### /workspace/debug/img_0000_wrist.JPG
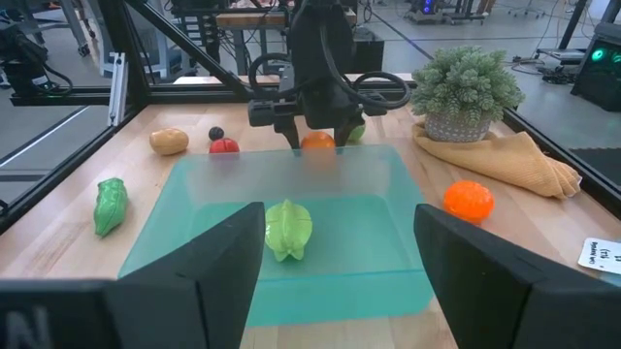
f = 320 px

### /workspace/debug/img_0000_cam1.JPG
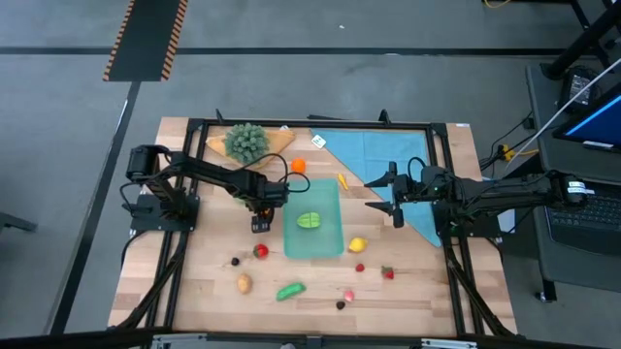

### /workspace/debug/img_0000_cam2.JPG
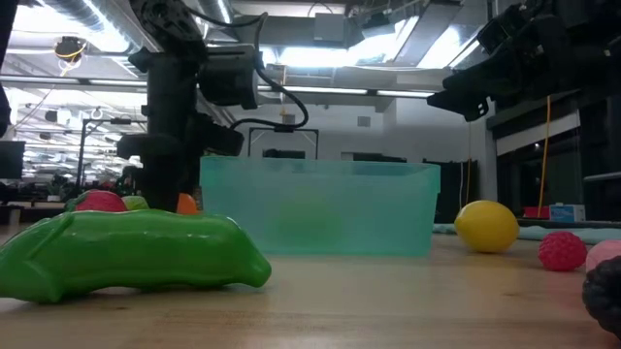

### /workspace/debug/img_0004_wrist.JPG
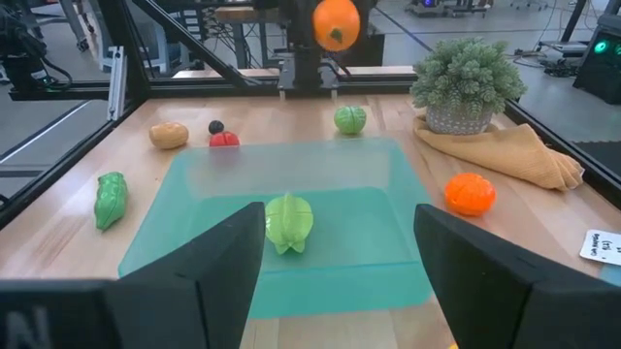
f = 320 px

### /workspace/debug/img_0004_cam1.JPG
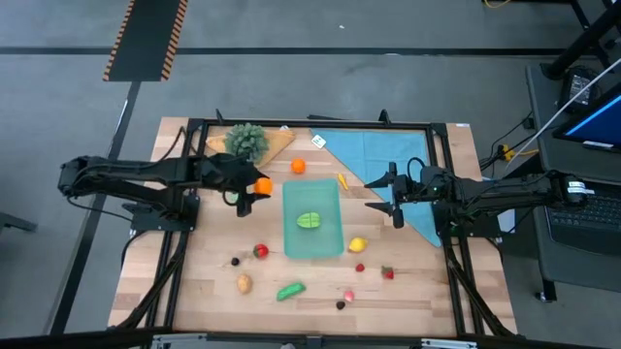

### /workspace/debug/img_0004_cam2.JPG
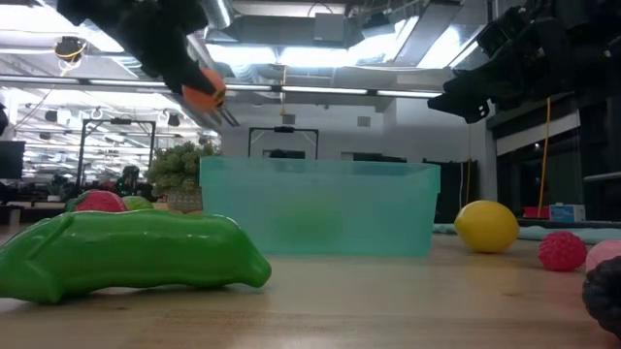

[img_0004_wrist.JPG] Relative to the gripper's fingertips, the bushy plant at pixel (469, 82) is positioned 0.195 meters right, 0.022 meters up and 0.326 meters forward.
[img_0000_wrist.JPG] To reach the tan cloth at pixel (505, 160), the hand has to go right.
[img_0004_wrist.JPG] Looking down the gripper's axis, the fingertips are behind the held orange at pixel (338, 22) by 0.274 meters.
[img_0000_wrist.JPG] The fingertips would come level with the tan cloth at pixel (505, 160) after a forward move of 0.308 meters.
